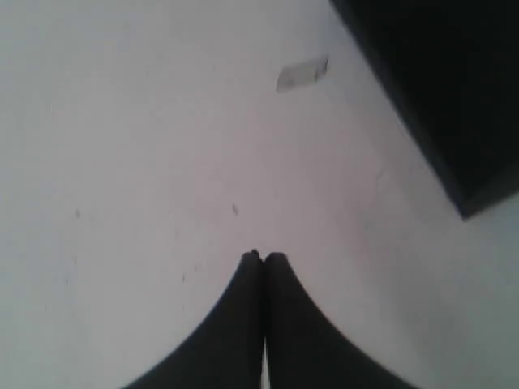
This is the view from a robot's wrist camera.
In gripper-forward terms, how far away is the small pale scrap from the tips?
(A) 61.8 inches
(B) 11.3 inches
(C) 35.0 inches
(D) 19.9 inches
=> (B) 11.3 inches
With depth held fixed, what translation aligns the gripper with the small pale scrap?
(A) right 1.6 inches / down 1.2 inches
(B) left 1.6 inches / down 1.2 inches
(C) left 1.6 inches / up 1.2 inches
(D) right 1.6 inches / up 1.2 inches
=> (D) right 1.6 inches / up 1.2 inches
